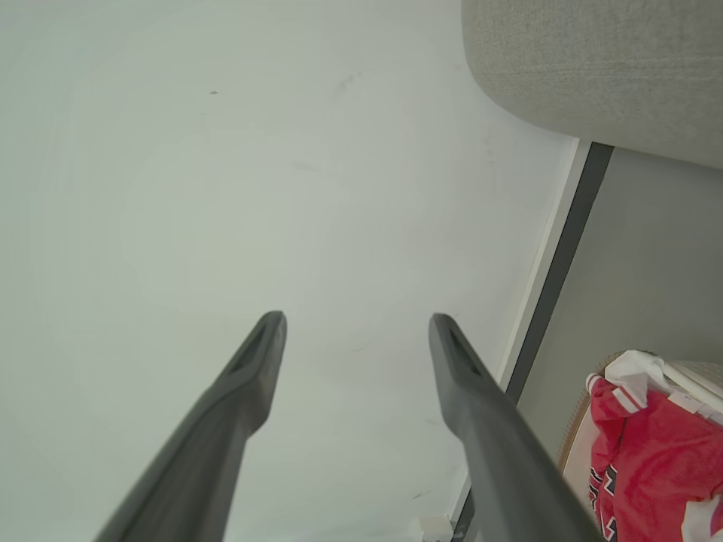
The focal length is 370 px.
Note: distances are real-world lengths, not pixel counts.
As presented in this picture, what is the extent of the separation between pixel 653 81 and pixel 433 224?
41.9 centimetres

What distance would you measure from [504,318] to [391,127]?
0.411 m

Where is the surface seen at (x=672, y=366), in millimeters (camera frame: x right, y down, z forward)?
(278, 86, 315)

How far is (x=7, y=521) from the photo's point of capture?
75.1cm

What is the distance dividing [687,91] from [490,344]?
1.984 ft

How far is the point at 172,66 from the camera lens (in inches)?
18.52

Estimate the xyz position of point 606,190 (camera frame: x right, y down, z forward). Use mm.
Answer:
(396, -131, 598)

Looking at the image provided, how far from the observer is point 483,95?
1.763ft

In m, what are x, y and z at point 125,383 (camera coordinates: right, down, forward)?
(-0.433, 0.205, 0.646)

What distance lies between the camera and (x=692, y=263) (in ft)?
1.494

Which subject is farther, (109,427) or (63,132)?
(109,427)

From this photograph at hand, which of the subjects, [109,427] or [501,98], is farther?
[109,427]

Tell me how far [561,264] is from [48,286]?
0.854 meters

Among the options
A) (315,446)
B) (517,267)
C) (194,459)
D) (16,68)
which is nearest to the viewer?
(194,459)

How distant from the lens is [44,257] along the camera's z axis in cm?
53.9

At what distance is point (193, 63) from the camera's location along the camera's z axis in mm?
472

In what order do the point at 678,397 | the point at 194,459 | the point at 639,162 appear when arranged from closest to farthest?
the point at 194,459 → the point at 678,397 → the point at 639,162

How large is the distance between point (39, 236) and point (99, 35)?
29.2cm

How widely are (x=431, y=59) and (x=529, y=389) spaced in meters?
0.646

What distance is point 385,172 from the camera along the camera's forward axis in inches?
22.08

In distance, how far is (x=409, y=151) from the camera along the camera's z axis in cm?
55.3

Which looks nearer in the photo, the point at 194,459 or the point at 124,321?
the point at 194,459

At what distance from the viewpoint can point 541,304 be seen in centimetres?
69.0
